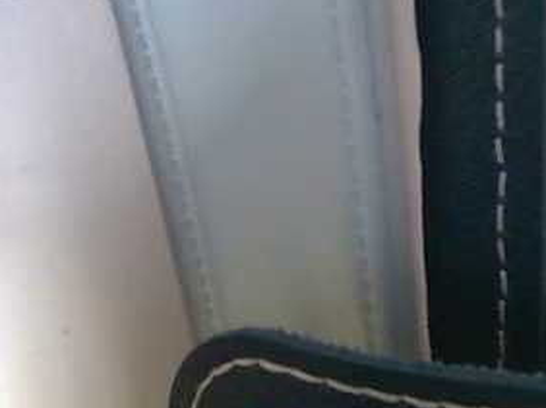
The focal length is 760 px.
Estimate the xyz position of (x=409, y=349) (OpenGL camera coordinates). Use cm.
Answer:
(1.3, -1.4, -7.3)

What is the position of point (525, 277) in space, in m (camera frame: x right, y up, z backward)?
(0.022, -0.006, -0.068)

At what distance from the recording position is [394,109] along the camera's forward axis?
0.217ft

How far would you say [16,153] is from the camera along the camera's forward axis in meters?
0.074

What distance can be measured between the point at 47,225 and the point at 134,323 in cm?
1.4

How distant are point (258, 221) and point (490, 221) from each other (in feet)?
0.067

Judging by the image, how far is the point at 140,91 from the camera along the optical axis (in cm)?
7.0

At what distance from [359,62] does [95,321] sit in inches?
1.54

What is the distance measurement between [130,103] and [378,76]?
23mm

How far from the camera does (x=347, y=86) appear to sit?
0.066 m

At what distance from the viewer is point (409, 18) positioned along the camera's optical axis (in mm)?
64

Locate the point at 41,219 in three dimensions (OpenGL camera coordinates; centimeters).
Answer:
(-2.4, -0.2, -7.7)

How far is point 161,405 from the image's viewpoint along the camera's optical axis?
83mm

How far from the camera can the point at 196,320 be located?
0.078 metres

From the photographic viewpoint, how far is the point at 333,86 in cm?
6.6

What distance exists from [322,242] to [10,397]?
4.4 centimetres

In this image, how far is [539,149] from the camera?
0.065 meters
